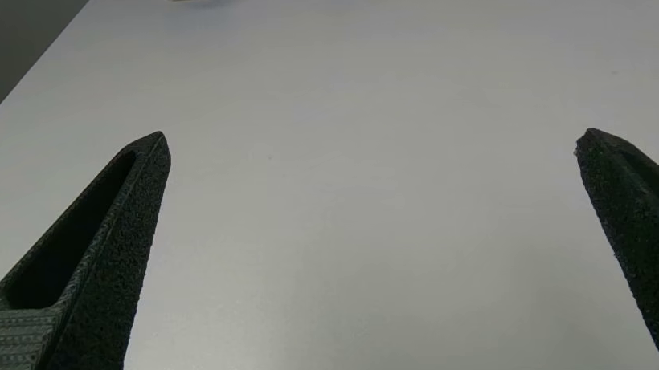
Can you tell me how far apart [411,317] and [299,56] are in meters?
0.247

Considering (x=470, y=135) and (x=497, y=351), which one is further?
(x=470, y=135)

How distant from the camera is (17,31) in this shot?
837mm

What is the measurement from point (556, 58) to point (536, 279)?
0.204 meters

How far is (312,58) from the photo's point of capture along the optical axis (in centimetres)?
40.7

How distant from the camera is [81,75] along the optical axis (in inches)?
16.63

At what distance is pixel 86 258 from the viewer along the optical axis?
84mm

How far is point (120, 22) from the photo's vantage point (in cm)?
48.8

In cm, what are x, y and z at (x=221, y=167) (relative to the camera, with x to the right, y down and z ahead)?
(-6.7, -1.1, 32.2)

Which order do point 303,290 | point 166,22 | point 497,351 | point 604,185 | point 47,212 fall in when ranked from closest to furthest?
point 604,185
point 497,351
point 303,290
point 47,212
point 166,22

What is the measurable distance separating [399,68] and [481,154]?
0.359 feet

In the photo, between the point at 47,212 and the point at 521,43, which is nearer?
the point at 47,212

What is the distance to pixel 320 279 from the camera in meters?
0.255

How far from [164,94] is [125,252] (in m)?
0.317

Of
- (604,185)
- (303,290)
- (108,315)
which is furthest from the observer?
(303,290)

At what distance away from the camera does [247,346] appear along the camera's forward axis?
234 millimetres

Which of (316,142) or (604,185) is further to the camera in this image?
(316,142)

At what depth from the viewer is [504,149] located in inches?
12.17

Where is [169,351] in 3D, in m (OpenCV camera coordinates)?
(-0.071, 0.074, 0.236)

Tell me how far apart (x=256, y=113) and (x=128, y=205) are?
267 millimetres

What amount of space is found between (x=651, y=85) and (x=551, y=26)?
0.098m

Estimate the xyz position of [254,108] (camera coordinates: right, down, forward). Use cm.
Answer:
(-5.3, -5.4, 36.4)

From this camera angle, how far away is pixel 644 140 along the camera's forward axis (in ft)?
0.995
